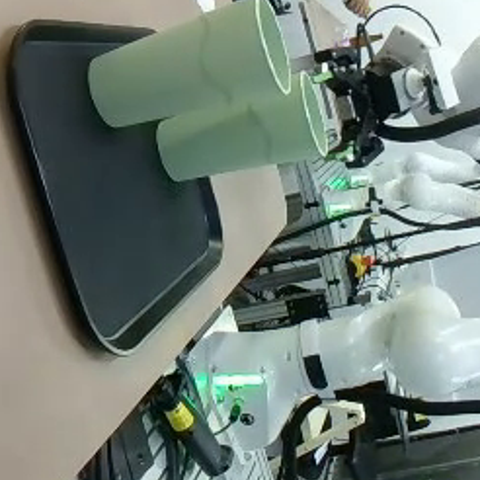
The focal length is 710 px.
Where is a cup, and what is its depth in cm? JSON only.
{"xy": [219, 59], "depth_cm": 52.1}
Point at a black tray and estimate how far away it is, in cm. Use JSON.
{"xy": [137, 235], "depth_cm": 62.6}
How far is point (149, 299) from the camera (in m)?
0.622
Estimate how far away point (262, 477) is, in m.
1.167
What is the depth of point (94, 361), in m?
0.509
